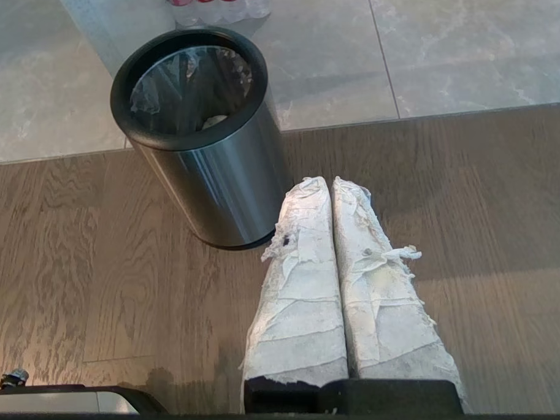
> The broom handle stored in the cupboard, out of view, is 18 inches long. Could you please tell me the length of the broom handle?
18 inches
> From the camera, how far is the spot at (63, 279) (inches)?
31.1
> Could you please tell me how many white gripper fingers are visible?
There are two white gripper fingers.
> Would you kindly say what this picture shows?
It shows a taped white gripper pointing towards a lined, dark metallic bin on a wood-look floor beside grey tiles.
> What's the depth to the spot at (94, 226) (inches)?
33.0
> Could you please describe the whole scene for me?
A dark metallic bin with a clear plastic liner stands on a brown wood-look floor, next to an area of pale grey tiles. A gripper wrapped in worn white tape reaches in from the bottom of the view. Part of some clear items with pinkish-red tops can be seen at the top edge.
